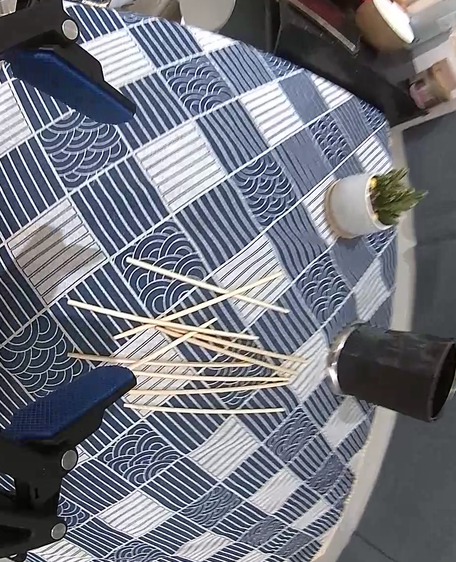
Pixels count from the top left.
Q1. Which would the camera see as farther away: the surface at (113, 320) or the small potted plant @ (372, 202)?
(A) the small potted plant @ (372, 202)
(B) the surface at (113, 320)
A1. (A)

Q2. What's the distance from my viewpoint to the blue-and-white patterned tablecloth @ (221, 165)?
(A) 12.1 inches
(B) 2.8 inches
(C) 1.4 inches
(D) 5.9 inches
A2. (A)

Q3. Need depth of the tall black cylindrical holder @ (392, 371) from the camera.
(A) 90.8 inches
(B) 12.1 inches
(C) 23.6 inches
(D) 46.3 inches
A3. (B)

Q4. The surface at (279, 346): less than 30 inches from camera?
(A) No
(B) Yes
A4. (B)

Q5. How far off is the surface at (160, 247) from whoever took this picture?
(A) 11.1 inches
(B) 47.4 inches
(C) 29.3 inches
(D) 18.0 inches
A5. (A)

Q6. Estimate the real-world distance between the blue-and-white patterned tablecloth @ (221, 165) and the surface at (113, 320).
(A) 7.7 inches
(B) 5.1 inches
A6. (A)

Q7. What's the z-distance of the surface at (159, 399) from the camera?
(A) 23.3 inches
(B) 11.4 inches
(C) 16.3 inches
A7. (B)

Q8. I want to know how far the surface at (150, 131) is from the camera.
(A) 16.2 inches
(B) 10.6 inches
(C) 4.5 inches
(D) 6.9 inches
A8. (B)

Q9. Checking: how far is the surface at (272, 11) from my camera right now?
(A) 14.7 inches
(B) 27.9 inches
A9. (A)

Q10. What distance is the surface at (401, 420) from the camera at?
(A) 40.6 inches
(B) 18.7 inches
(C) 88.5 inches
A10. (B)

